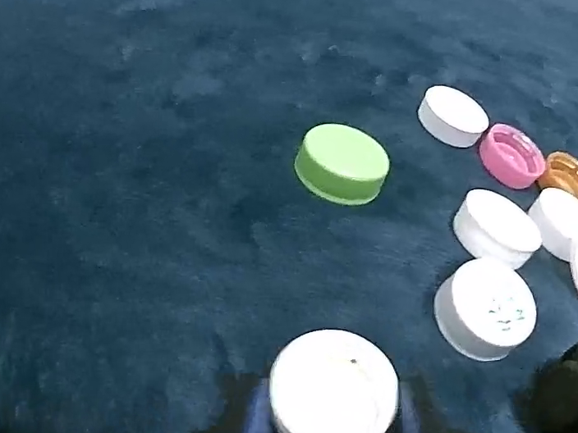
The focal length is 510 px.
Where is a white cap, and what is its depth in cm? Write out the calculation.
Position in the image: (486, 311)
Edges: (451, 275), (518, 345)
Span in pixels = sqrt((518 - 451)**2 + (345 - 275)**2) = 97 px
True span ~ 2.9 cm
Depth = focal length * true span / span in pixels = 510 * 2.9 / 97 = 15.2 cm
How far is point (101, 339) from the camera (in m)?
0.11
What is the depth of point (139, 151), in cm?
15.1
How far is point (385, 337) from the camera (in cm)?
14.0
